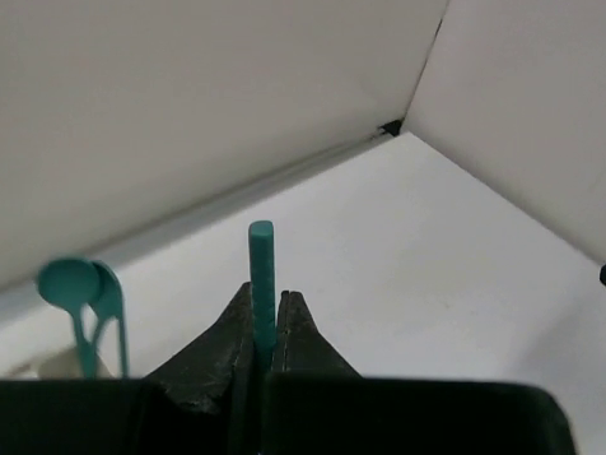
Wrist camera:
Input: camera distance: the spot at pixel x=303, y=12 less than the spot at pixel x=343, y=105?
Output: Yes
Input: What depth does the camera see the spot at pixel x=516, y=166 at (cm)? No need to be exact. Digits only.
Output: 86
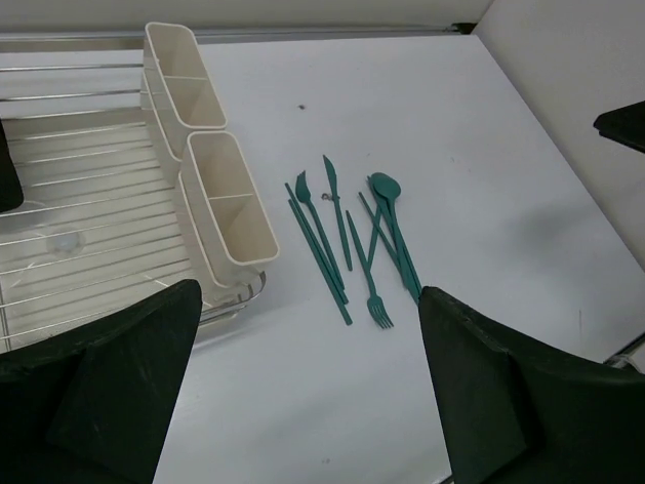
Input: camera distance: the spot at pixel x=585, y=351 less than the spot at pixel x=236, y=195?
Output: No
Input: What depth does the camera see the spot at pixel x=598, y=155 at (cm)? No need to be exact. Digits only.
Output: 78
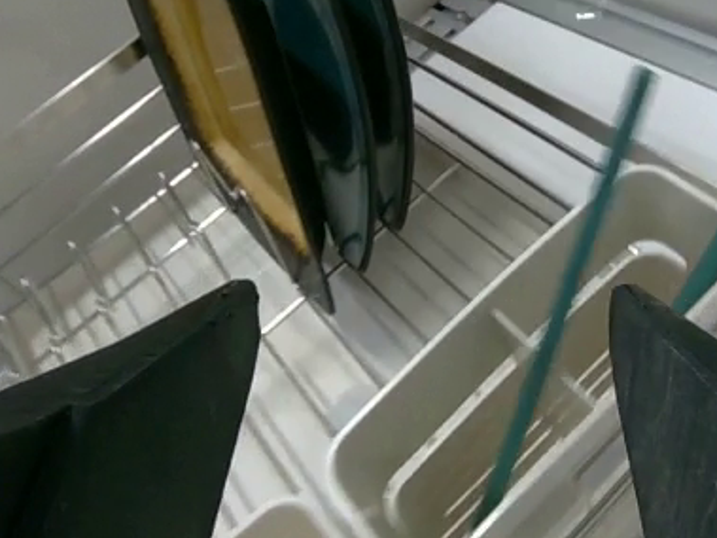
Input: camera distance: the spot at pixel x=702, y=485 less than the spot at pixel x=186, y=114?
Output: Yes
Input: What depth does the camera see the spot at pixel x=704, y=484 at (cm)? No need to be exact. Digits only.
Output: 9
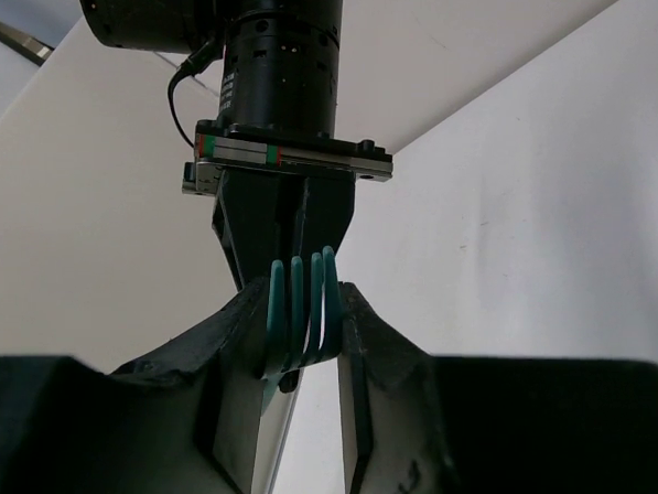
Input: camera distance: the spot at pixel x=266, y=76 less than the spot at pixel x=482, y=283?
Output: Yes
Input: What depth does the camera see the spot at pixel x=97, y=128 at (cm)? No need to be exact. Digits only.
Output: 64
